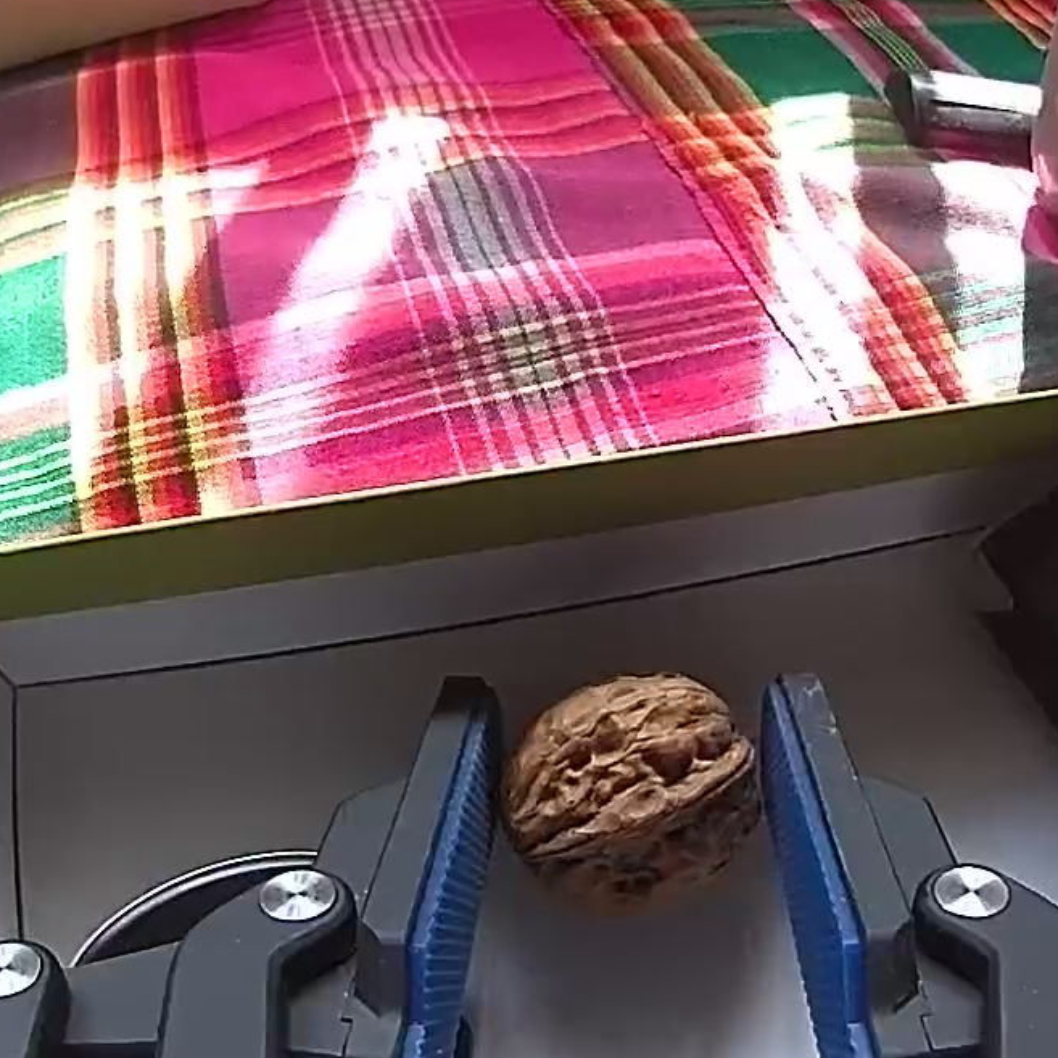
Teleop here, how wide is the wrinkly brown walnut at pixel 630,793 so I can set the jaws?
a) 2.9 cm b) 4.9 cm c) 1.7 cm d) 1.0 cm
a
